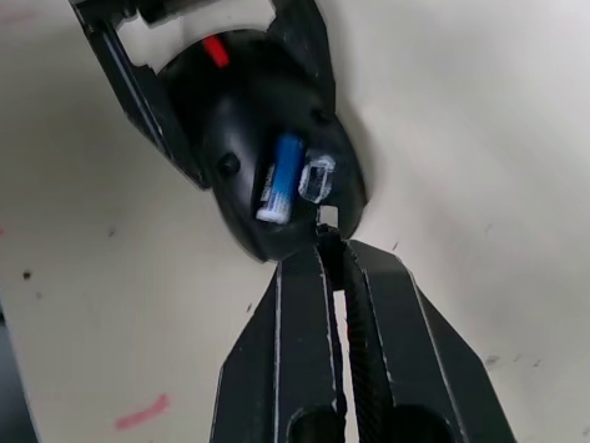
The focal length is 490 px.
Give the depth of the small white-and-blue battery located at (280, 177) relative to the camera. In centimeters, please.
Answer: 18.1 centimeters or so.
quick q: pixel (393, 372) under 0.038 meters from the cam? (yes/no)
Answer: no
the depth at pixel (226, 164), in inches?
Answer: The camera is 7.4 inches from pixel (226, 164).
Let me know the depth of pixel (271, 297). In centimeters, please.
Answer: Pixel (271, 297) sits about 7.6 centimeters away.
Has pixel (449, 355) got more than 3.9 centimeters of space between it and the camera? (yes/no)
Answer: yes
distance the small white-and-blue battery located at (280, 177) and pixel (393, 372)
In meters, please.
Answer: About 0.125 meters apart.
